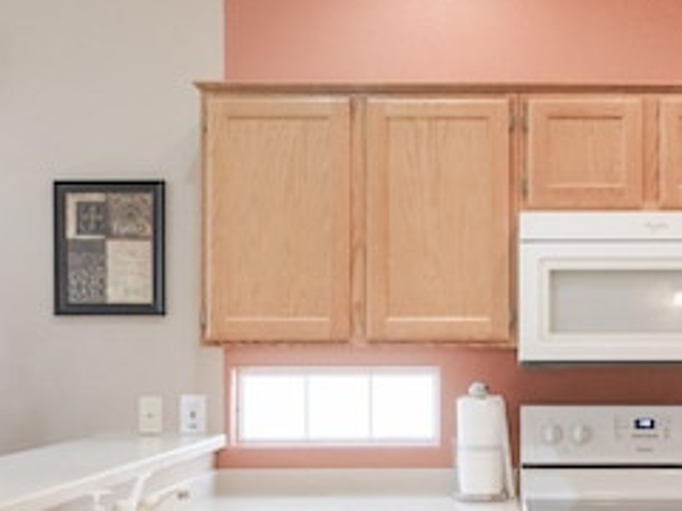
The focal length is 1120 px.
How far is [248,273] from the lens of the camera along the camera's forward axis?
320 cm

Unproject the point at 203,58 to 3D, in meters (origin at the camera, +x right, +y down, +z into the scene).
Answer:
(-0.42, -0.60, 3.58)

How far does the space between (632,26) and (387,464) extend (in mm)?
1552

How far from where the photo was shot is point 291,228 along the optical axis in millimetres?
3199

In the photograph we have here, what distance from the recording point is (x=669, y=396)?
3341mm

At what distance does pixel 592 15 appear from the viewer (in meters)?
3.48

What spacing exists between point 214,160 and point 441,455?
1124 mm

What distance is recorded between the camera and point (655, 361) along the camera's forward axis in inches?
119

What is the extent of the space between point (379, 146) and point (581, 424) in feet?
3.31

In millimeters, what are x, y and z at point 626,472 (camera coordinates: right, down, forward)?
(848, 644, 3231)

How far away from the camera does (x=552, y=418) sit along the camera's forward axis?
326 centimetres

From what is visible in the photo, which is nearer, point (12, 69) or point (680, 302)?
point (680, 302)

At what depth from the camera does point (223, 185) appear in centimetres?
322

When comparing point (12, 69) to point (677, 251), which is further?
point (12, 69)

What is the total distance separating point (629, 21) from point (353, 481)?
1.66 meters

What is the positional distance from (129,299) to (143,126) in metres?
0.54

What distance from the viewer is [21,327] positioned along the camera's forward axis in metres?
3.57

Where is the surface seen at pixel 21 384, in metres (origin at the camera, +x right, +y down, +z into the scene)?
(-0.98, 0.40, 3.56)

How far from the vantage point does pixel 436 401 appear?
347 centimetres

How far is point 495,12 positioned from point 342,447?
4.68ft
